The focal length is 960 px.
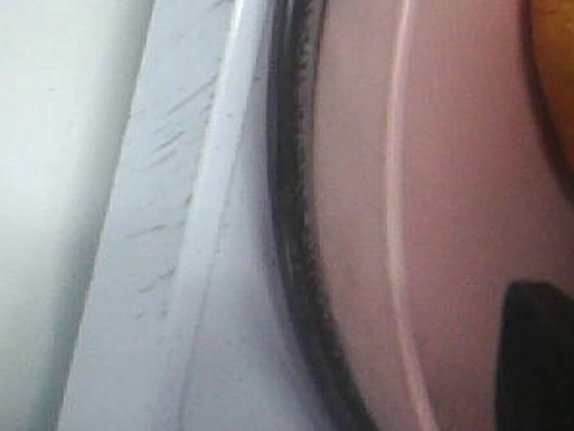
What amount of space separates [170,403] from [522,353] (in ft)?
0.276

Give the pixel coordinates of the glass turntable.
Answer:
(305, 156)

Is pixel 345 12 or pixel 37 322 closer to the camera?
pixel 345 12

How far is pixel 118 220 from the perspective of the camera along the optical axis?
0.639ft

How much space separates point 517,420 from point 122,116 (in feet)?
0.413

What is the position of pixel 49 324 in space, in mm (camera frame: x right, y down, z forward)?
(-53, 24, 216)

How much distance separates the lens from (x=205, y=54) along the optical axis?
0.592 feet

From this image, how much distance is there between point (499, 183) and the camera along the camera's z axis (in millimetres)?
225

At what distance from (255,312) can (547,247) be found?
83 mm

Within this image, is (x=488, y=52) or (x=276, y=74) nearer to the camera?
(x=276, y=74)

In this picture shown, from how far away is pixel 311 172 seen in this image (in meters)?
0.174

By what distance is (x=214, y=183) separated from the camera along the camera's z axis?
17.9 centimetres

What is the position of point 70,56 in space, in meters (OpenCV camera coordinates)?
(-0.048, -0.035, 0.207)

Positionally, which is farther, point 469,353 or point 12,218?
point 469,353

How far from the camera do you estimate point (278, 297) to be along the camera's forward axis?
0.198 meters

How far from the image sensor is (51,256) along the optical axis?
0.700 feet

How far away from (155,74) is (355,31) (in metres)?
0.054

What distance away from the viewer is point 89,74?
0.211 metres
